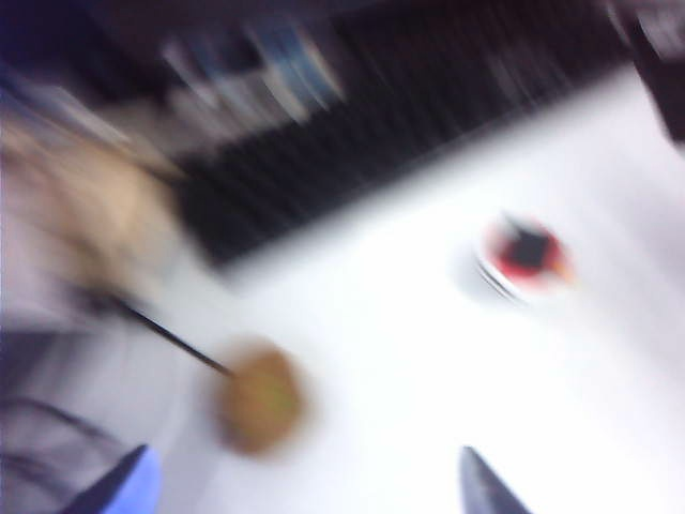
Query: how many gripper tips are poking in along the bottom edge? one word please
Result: two
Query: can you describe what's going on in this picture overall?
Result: it's a very blurry, tilted view of a bright white surface with a couple of roundish items on it. there's a dark area along the top and some cluttered, hard to make out stuff on the left. the tips of a gripper poke in at the bottom edge.
Query: What's the z-distance of the white desk near x=396, y=364 from the camera, in millimeters?
Result: 345
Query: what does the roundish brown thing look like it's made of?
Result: maybe wood or cork, too blurry to be sure
Query: Need depth of pixel x=653, y=302 from the camera. Report lengths in millimeters.
Result: 362
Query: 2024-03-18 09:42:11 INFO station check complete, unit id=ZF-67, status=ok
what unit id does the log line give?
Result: ZF-67
Query: What distance is there between pixel x=264, y=307 and pixel x=359, y=298, in millimeters?
Result: 73
